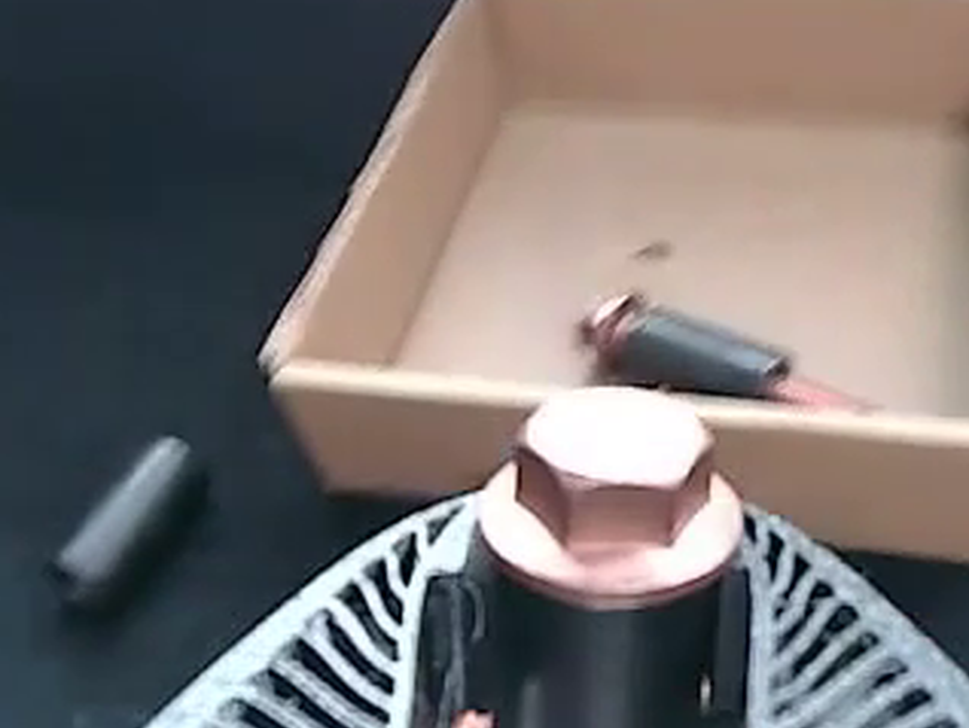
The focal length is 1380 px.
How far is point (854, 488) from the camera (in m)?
0.288
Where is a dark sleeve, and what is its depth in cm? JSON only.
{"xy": [129, 513], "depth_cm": 31.8}
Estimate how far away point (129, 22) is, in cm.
51.2
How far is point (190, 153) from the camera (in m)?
0.447
